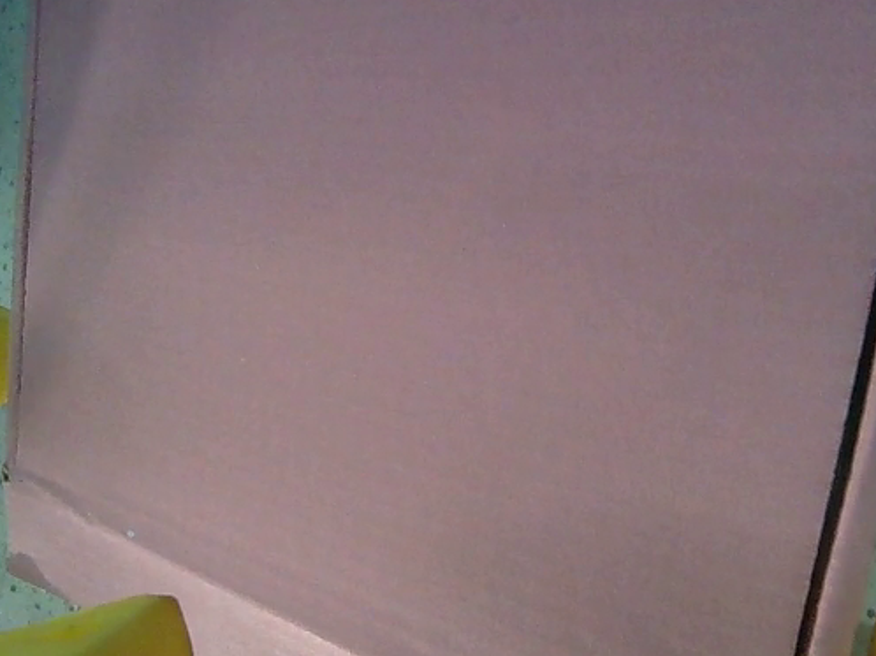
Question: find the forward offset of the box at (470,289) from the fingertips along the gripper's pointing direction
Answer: 4.0 centimeters

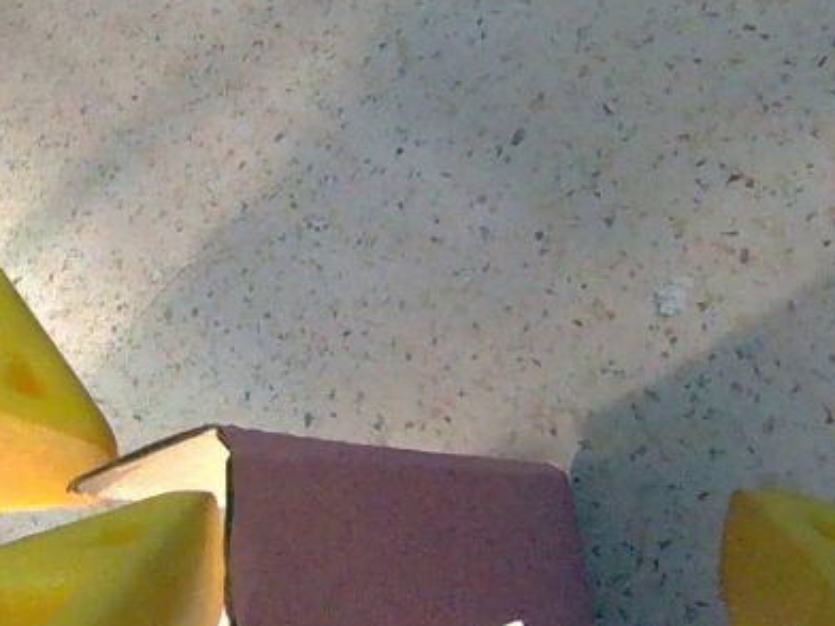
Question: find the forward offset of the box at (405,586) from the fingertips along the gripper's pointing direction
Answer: 1.9 centimeters

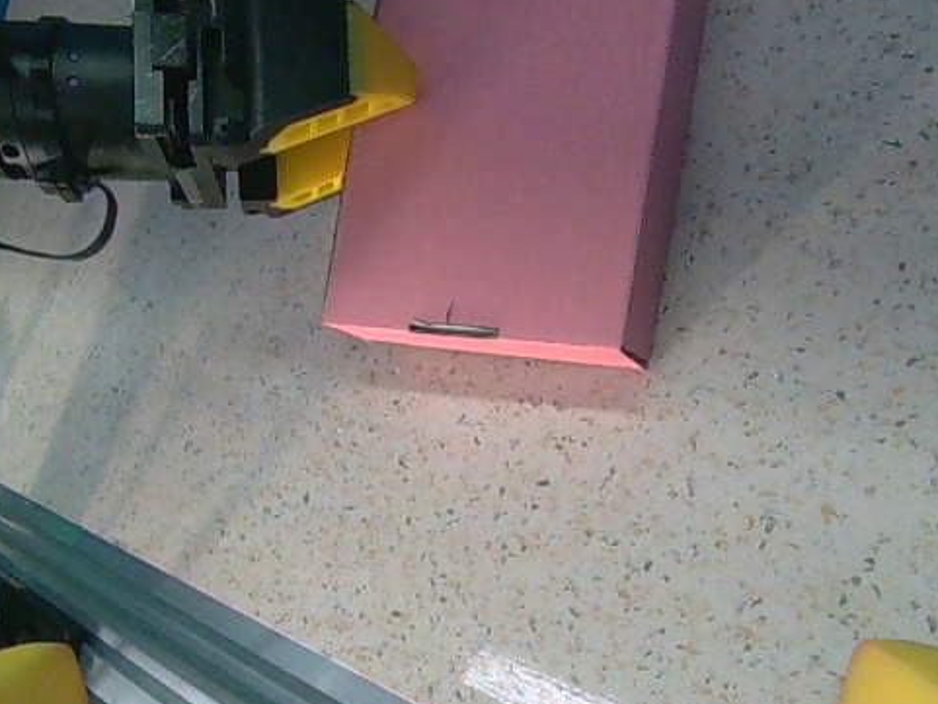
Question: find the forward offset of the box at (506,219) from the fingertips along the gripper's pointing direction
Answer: 20.0 centimeters

